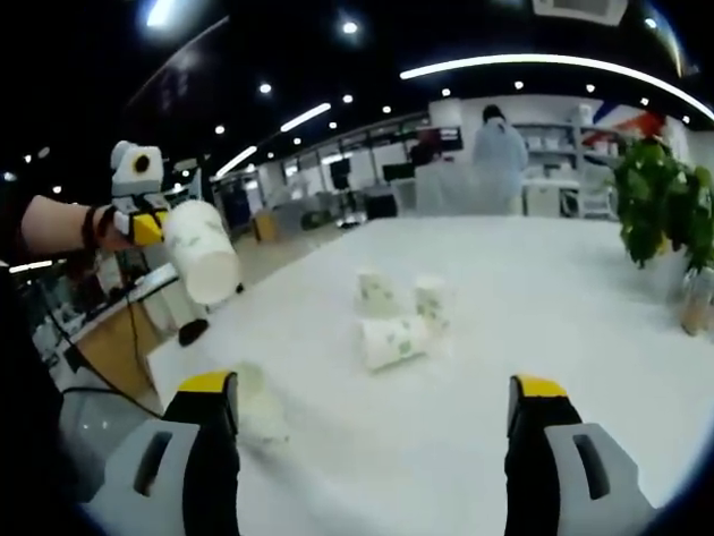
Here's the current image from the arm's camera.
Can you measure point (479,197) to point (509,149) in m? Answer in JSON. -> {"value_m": 1.27}
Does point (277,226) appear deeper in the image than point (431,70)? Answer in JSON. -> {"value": true}
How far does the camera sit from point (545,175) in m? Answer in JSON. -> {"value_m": 3.24}
